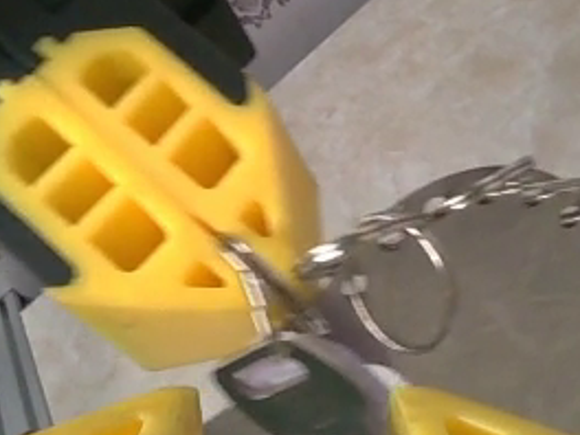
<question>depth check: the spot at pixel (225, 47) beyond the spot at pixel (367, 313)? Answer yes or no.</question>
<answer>yes</answer>
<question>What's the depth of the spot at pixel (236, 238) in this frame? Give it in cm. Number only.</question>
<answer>14.5</answer>
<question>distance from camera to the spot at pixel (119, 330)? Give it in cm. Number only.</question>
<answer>15.1</answer>
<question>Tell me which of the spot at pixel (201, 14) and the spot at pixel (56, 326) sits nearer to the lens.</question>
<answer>spot at pixel (201, 14)</answer>
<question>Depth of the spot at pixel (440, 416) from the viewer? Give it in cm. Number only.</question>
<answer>8.5</answer>
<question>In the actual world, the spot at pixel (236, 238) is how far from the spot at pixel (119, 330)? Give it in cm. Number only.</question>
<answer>2.6</answer>
